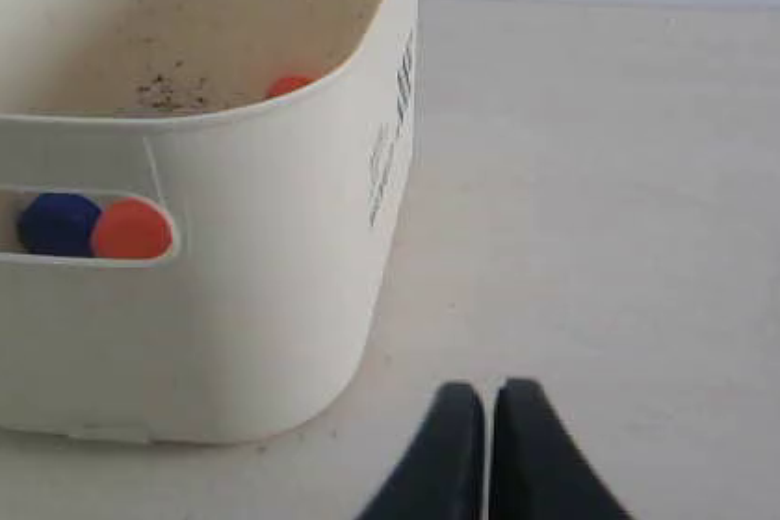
Operator: Give me the depth of the blue cap @ (60, 223). Give it in centimeters. Use a full sentence.
Robot: The camera is separated from the blue cap @ (60, 223) by 39.6 centimetres.
Operator: Quick one: lateral offset from the jaws to the orange-red cap @ (134, 233)? Give it in centimeters. Use a full sentence.
Robot: For the fingers to line up with the orange-red cap @ (134, 233), the hand should shift 14.8 centimetres left.
Operator: If we only count the gripper's forward direction, how far is the orange-red cap @ (134, 233) from the fingertips? Give it in centimeters. Use a full sentence.
Robot: The fingertips would draw level with the orange-red cap @ (134, 233) after a forward move of 25.7 centimetres.
Operator: Need to know: does aligning with the blue cap @ (60, 223) require a leftward move of the jaws?
Robot: yes
